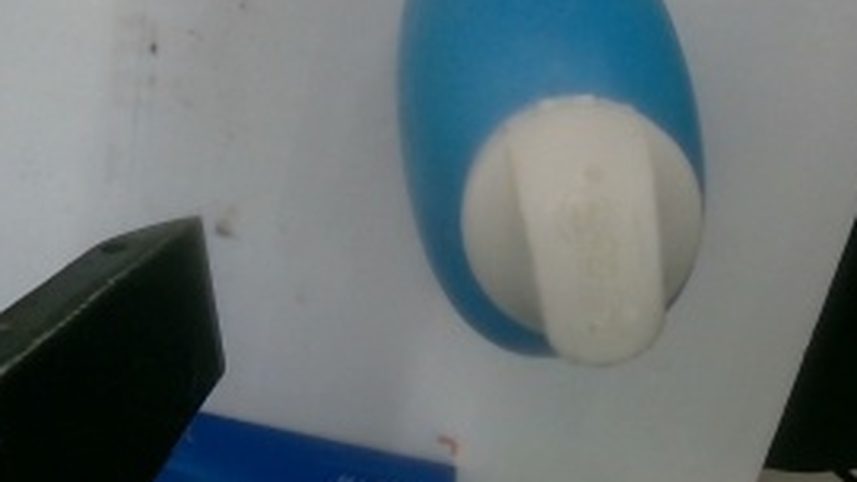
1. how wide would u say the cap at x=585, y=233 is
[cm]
3.3 cm or so.
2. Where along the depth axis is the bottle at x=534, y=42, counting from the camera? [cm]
I'd estimate 10.2 cm.
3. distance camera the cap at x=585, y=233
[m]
Maybe 0.084 m.
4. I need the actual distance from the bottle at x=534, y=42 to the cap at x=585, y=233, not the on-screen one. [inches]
Roughly 1.3 in in a straight line.
